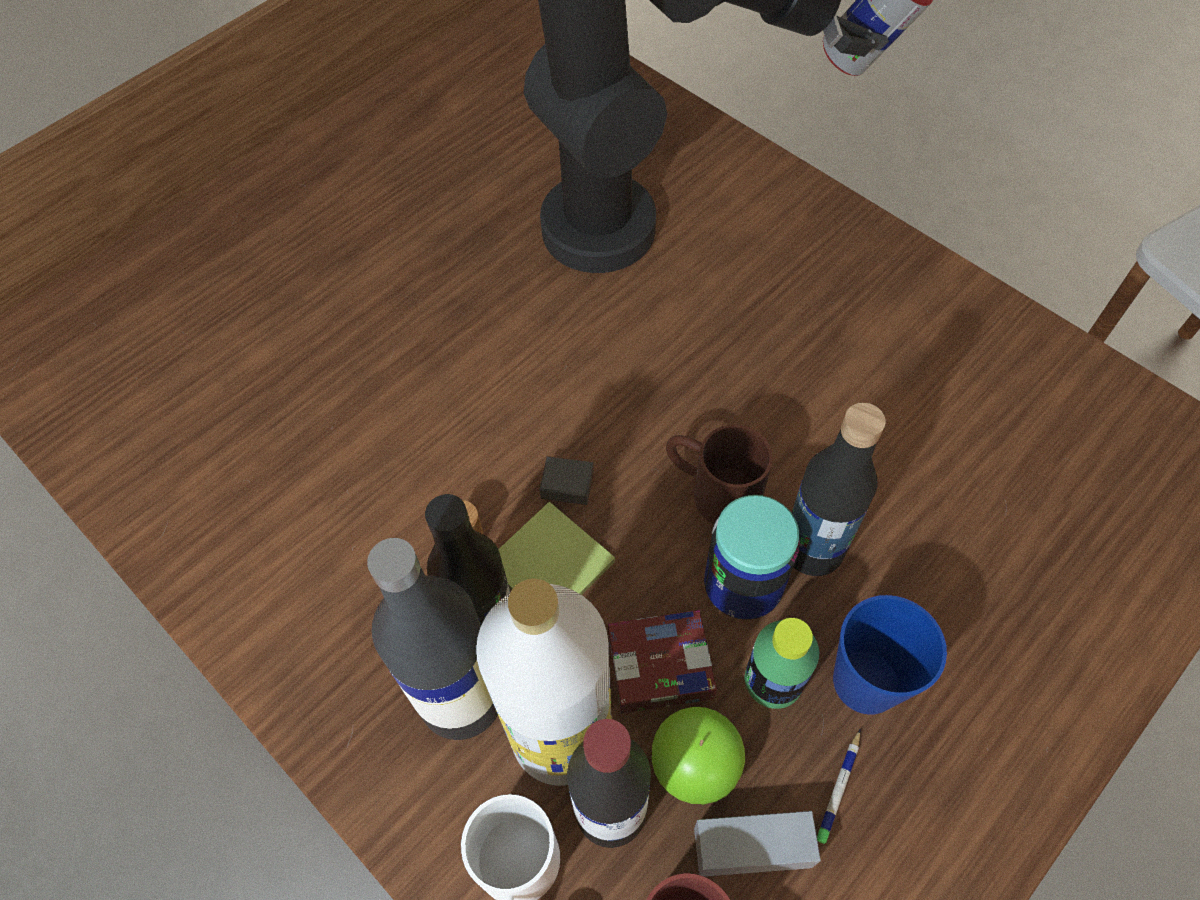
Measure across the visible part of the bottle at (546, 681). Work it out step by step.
Actual size ≈ 8.1 cm
Edges: (493, 703), (608, 657)
Size in pixels = √((608 − 493)² + (703 − 657)²) = 124 px
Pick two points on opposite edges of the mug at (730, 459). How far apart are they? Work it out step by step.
Actual size ≈ 7.7 cm
Edges: (696, 478), (766, 440)
Size in pixels = √((766 − 696)² + (478 − 440)²) = 80 px
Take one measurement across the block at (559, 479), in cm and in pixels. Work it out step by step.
Actual size ≈ 4.9 cm
Edges: (542, 477), (591, 483)
Size in pixels = √((591 − 542)² + (483 − 477)²) = 49 px
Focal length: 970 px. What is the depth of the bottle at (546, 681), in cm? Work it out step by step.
Depth = focal length × actual size ÷ size in pixels = 970 × 8.1 ÷ 124 = 63.4 cm
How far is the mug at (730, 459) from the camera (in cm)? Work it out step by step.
Depth = focal length × actual size ÷ size in pixels = 970 × 7.7 ÷ 80 = 93.4 cm
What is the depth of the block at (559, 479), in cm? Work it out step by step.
Depth = focal length × actual size ÷ size in pixels = 970 × 4.9 ÷ 49 = 97.0 cm
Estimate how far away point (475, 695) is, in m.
0.771
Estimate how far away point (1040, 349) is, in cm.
104.4
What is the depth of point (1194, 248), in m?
1.365
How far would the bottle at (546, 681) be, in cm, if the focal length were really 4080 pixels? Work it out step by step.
Depth = focal length × actual size ÷ size in pixels = 4080 × 8.1 ÷ 124 = 266.5 cm
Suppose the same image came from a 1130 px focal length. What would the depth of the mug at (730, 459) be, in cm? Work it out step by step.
Depth = focal length × actual size ÷ size in pixels = 1130 × 7.7 ÷ 80 = 108.8 cm
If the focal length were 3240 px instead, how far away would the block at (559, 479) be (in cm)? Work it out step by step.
Depth = focal length × actual size ÷ size in pixels = 3240 × 4.9 ÷ 49 = 324.0 cm
